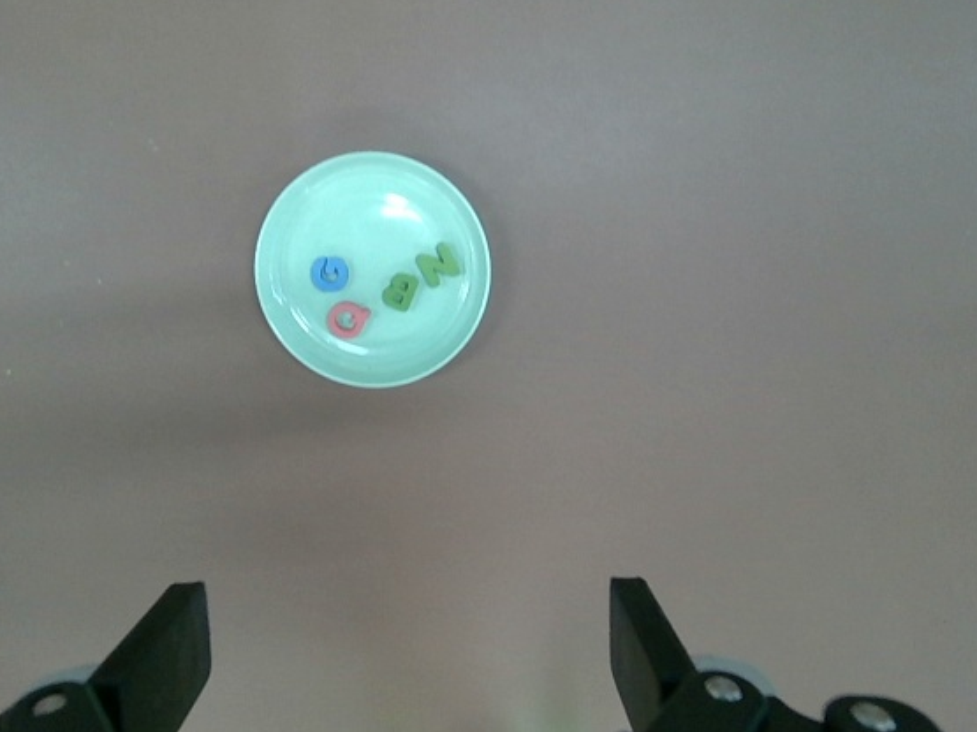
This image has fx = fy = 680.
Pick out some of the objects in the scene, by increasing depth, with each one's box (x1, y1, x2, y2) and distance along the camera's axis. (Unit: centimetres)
1. green letter: [415, 243, 461, 287]; 59.4 cm
2. mint green plate: [255, 151, 491, 387]; 59.6 cm
3. green letter: [382, 273, 419, 311]; 59.7 cm

